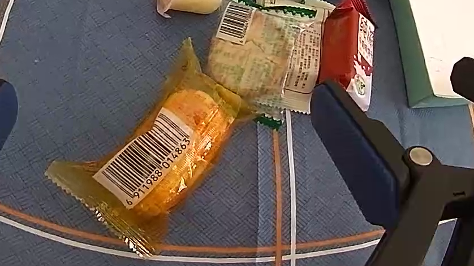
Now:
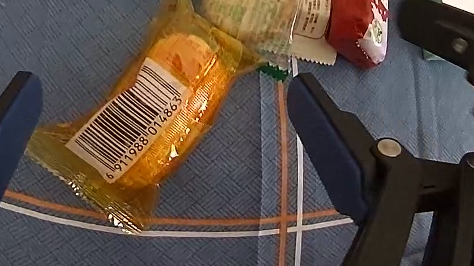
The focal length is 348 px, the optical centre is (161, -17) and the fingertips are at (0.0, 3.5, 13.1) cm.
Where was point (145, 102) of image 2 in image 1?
[160, 141]
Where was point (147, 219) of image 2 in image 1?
[158, 245]
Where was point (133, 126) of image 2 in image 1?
[150, 161]
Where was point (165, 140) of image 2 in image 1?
[176, 174]
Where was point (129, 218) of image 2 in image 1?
[143, 242]
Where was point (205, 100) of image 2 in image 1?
[209, 142]
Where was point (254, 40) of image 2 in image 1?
[251, 95]
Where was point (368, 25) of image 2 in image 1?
[350, 80]
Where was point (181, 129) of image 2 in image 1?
[189, 164]
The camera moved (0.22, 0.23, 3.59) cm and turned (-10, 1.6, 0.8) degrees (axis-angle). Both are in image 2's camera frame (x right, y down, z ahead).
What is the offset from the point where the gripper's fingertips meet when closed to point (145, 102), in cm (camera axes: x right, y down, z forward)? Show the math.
Same point in image 1: (160, 141)
Lens distortion: too large to triangulate
Estimated depth ≈ 12.5 cm
Right of the camera ≈ -0.6 cm
Down from the camera ≈ 4.5 cm
Offset = (right, down, depth) − fingertips = (-0.6, 4.5, 12.5) − (0.0, 3.5, 13.1) = (-0.6, 1.0, -0.6) cm
Between the fingers? yes
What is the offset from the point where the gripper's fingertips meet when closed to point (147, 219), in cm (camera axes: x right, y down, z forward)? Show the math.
Same point in image 1: (158, 245)
Lens distortion: too large to triangulate
Estimated depth ≈ 13.4 cm
Right of the camera ≈ -0.7 cm
Down from the camera ≈ 11.0 cm
Offset = (right, down, depth) − fingertips = (-0.7, 11.0, 13.4) − (0.0, 3.5, 13.1) = (-0.7, 7.5, 0.3) cm
Between the fingers? no
